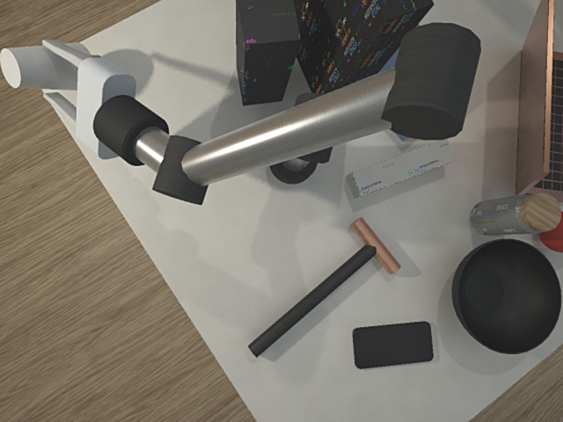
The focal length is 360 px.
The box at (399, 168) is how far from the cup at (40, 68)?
57.1 centimeters.
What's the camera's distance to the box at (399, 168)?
63.6 centimeters.
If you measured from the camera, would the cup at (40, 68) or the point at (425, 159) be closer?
The cup at (40, 68).
